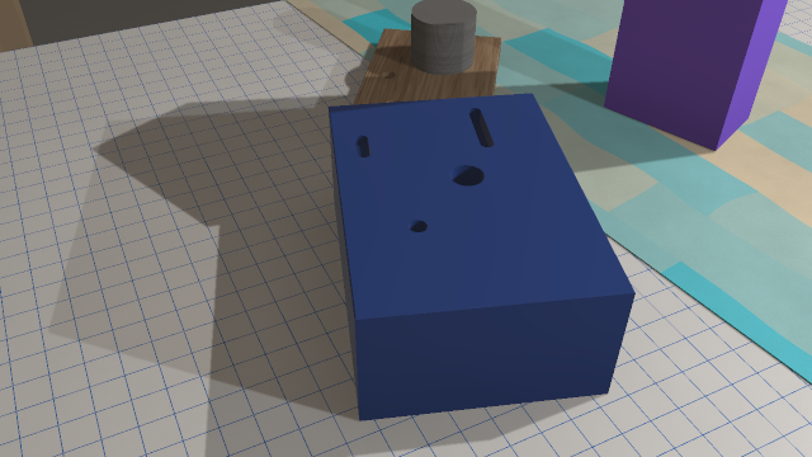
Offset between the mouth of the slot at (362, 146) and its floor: 0.004 meters
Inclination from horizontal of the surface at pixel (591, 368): 90°
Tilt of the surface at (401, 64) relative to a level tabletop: 0°
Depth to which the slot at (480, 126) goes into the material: 0.006 meters
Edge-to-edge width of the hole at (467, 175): 0.013 meters
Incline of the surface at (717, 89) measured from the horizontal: 90°
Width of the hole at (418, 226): 0.007 meters
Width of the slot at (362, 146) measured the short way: 0.005 meters
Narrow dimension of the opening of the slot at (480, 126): 0.006 meters
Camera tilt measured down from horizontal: 40°
